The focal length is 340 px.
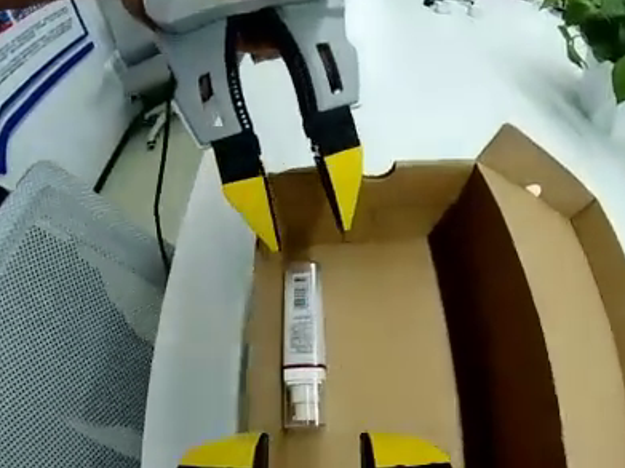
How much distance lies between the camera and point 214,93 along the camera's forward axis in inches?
5.64

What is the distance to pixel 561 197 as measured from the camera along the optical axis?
0.241 metres

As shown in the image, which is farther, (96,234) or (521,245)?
(96,234)

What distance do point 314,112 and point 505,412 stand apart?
0.655ft

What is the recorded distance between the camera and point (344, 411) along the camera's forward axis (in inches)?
8.08

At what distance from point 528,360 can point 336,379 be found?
13.1 centimetres

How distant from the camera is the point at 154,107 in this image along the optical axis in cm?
202.0

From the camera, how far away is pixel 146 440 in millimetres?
204

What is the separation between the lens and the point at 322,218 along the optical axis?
0.873ft

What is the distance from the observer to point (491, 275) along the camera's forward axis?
198 mm

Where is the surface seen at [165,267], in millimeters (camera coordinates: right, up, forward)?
(-150, -31, 320)

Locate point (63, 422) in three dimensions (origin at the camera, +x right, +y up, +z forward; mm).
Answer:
(-201, -140, 181)

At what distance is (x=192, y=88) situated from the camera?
14.1cm

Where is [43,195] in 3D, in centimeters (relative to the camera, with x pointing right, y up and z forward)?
(-22.1, 4.2, 21.3)

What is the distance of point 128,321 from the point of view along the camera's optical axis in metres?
0.273

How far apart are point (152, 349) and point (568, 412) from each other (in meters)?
0.336

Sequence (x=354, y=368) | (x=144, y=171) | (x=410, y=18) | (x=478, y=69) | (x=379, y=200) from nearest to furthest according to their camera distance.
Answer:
(x=354, y=368) < (x=379, y=200) < (x=478, y=69) < (x=410, y=18) < (x=144, y=171)

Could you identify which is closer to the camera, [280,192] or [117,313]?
[280,192]

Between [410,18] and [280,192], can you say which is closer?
[280,192]

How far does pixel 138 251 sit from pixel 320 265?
0.576 feet

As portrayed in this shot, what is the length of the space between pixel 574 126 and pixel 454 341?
0.433 metres

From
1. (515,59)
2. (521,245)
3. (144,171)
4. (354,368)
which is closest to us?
(521,245)

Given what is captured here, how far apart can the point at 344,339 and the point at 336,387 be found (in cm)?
3.7
